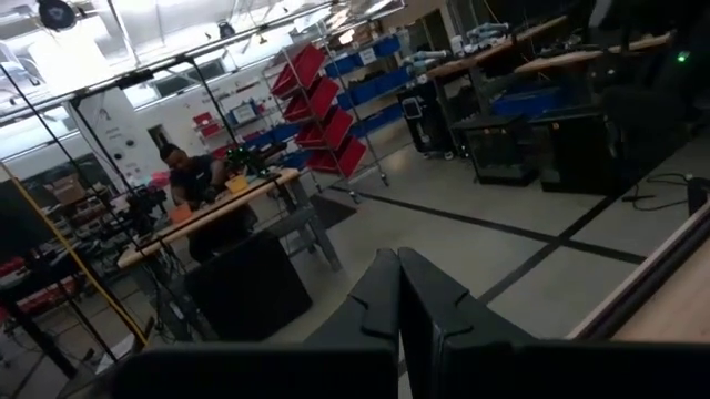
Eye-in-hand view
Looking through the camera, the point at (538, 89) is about 3.07 metres away.
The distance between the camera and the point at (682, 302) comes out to 0.45 metres.
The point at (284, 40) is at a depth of 5.11 metres.
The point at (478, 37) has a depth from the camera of 3.60 metres.
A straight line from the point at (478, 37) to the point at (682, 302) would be 3.71 metres long.
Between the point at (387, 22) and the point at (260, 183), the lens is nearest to the point at (260, 183).
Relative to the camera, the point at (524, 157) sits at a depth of 2.78 metres.
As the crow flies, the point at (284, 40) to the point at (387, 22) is 1.50 metres.
